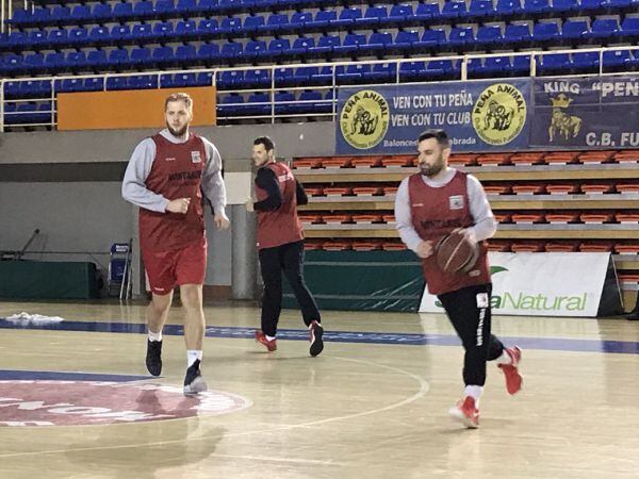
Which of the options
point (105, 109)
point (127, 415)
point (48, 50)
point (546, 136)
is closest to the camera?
point (127, 415)

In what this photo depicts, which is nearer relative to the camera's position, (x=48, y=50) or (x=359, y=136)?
(x=359, y=136)

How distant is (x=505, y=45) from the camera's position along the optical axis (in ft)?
70.8

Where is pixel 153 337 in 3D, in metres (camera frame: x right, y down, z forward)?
(-1.22, 0.73, 9.06)

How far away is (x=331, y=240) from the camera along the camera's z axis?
798 inches

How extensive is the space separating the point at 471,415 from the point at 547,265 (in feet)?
37.8

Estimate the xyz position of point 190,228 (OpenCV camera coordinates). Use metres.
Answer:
(-0.88, -0.08, 8.30)

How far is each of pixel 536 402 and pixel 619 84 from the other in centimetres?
1101

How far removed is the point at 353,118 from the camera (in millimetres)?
19788

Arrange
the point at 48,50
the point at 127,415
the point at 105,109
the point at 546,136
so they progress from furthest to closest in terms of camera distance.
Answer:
the point at 48,50
the point at 105,109
the point at 546,136
the point at 127,415

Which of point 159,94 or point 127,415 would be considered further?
point 159,94

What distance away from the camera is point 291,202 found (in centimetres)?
1130

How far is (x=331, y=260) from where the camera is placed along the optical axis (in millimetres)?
19128

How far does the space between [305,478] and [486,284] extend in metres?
2.29

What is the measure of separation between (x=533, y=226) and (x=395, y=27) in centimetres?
621

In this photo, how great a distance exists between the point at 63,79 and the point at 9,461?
18.8 m

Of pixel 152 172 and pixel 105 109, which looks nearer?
pixel 152 172

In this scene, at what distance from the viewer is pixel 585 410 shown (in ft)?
24.6

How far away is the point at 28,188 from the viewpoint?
2511 cm

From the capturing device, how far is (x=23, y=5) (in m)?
27.4

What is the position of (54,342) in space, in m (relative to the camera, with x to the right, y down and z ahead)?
(-2.65, 1.03, 12.28)

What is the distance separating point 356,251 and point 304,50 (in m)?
5.19

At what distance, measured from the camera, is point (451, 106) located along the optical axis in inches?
750
